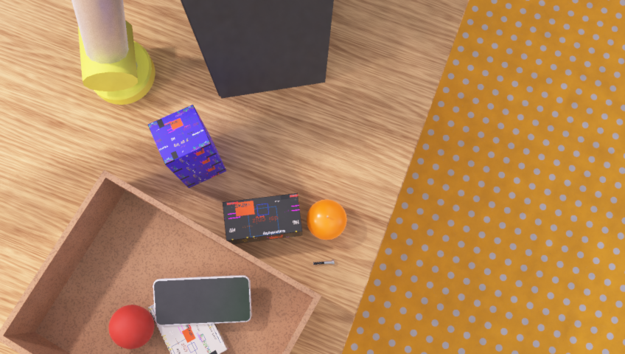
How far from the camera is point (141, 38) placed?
118.0cm

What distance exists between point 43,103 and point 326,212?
0.557m

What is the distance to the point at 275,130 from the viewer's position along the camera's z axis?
115.0cm

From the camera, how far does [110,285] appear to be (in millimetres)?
1088

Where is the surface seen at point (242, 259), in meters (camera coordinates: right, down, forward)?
(-0.123, 0.143, 1.100)

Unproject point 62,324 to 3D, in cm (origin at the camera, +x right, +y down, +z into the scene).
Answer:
(-42.6, 25.0, 107.4)

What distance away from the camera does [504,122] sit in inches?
72.44

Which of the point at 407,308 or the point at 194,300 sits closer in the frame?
the point at 194,300

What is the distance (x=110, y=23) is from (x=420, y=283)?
1149 mm

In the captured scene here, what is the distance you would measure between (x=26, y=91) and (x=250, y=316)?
584 mm

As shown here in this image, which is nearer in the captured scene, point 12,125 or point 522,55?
point 12,125

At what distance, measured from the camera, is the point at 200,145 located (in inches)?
36.88

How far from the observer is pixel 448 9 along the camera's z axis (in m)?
1.202

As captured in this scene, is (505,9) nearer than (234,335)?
No

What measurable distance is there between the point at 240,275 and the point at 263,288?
63 millimetres

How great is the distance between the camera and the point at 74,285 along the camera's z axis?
108.7cm

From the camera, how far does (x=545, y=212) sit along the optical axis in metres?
1.790
